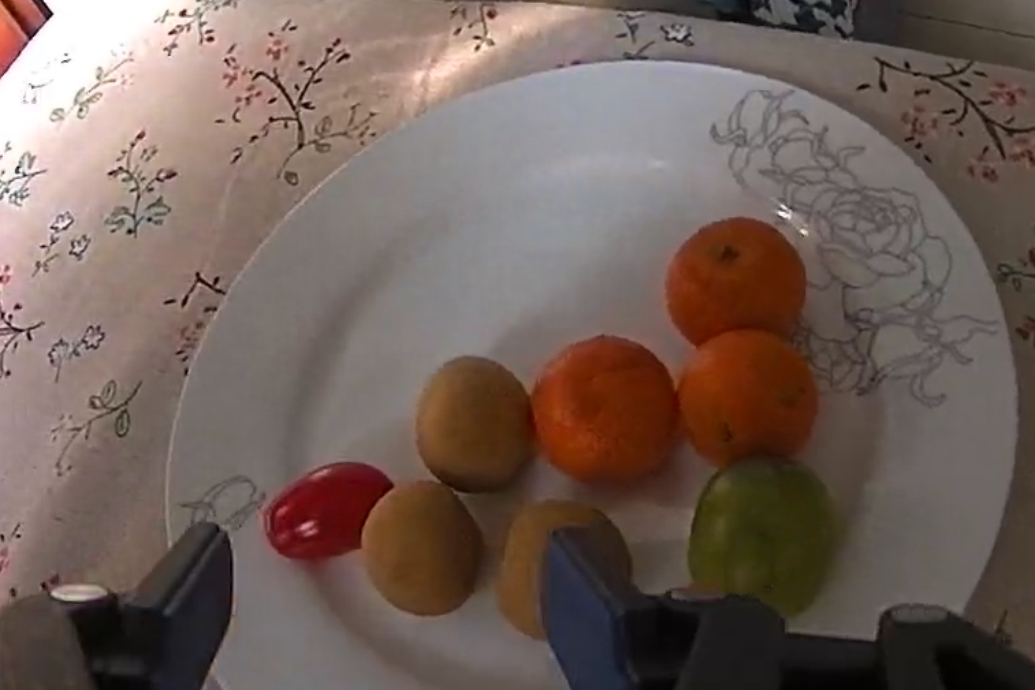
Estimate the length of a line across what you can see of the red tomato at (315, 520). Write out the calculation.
Physical size ≈ 2.6 cm
Edges: (294, 559), (347, 462)
Size in the image = √((347 - 294)² + (559 - 462)²) = 111 px
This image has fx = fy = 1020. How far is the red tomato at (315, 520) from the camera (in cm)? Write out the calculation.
Depth = focal length · physical size / size in the image = 1020 · 2.6 / 111 = 23.9 cm
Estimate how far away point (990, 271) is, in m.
0.211
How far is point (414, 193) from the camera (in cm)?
28.6
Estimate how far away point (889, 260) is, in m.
0.214
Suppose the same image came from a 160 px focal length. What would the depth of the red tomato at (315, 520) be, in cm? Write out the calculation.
Depth = focal length · physical size / size in the image = 160 · 2.6 / 111 = 3.7 cm
